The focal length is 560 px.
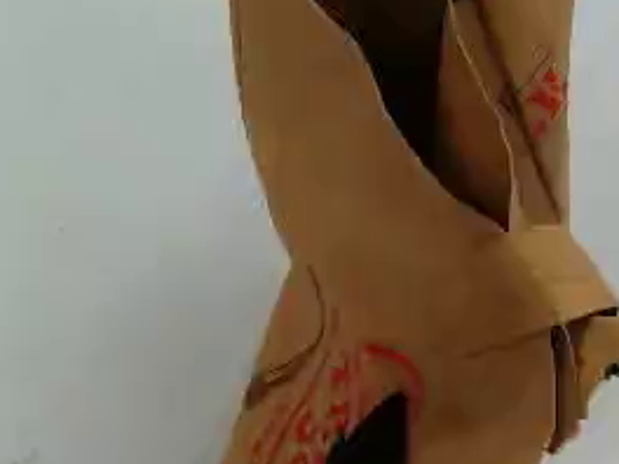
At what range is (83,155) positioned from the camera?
0.514 metres

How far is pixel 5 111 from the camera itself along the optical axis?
542mm

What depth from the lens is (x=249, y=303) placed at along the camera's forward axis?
0.442m

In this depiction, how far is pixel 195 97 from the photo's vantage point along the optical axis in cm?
52.1

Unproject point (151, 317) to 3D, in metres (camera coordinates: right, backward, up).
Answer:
(-0.119, -0.449, -0.067)

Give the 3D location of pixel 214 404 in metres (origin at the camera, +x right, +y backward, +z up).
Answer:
(-0.069, -0.415, -0.127)

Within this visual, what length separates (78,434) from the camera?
16.60 inches

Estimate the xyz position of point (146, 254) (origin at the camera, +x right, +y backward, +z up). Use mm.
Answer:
(-125, -470, -20)

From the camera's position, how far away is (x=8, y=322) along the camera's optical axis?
1.526ft

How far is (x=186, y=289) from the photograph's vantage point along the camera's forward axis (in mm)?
453

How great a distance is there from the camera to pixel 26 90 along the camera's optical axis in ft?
1.798

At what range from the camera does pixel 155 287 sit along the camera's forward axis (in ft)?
1.503
